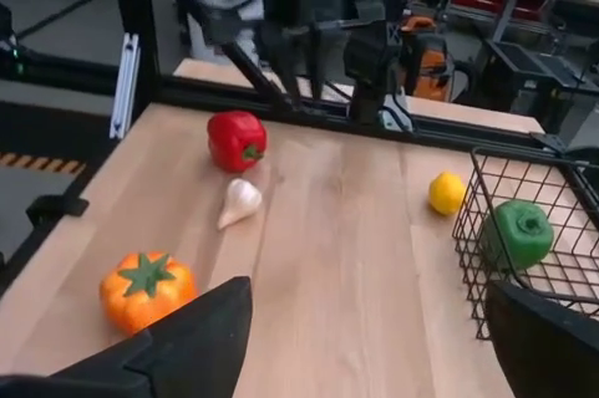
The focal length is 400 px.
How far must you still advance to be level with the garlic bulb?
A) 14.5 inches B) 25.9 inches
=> A
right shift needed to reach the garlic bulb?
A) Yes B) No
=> B
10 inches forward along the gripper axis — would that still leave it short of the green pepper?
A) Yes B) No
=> A
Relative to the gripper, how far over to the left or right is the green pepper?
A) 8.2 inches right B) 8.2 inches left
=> A
